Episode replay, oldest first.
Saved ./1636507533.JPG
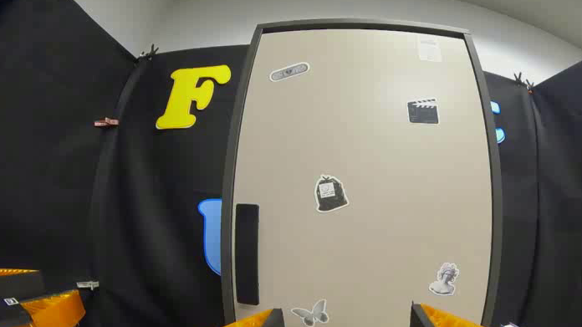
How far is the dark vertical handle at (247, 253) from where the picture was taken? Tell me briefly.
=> Maybe 34 cm.
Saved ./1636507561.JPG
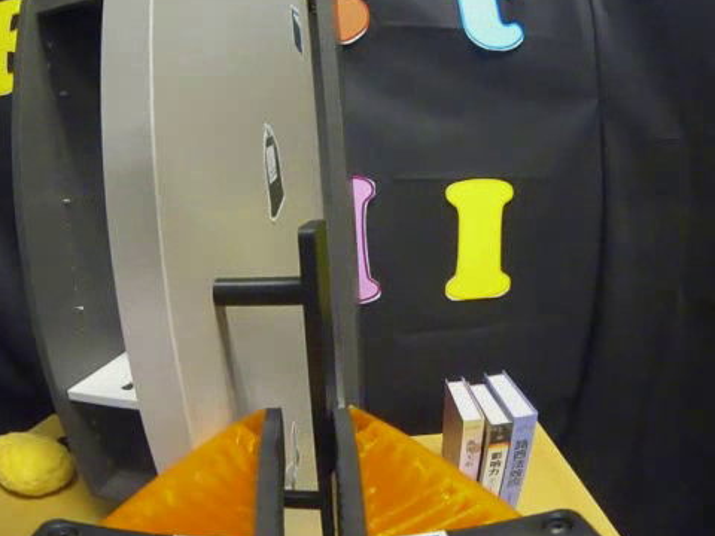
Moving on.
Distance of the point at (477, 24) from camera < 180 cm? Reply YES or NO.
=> YES
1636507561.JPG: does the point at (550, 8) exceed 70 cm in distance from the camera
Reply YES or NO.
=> YES
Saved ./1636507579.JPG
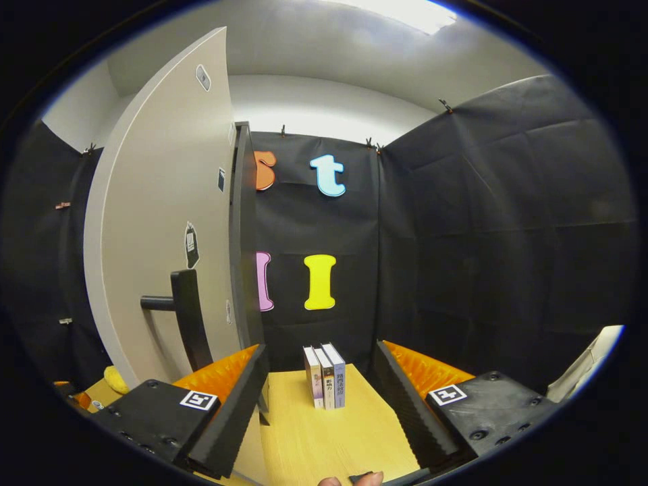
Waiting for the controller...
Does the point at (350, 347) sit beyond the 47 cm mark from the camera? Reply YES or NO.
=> YES
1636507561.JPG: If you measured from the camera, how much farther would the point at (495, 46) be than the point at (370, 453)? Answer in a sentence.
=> It's 87 cm deeper.
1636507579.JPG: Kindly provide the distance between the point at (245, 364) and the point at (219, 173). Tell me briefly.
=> ~34 cm
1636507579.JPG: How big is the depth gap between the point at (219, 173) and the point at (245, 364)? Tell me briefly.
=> By about 22 cm.
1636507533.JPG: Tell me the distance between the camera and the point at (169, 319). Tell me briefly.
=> Estimated at 79 cm.
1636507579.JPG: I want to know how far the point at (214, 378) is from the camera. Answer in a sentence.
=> The depth is 8 cm.
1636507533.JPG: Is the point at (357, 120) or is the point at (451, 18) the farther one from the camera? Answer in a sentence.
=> The more distant is the point at (451, 18).
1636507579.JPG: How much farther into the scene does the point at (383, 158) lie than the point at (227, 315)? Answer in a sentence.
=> It's 87 cm deeper.
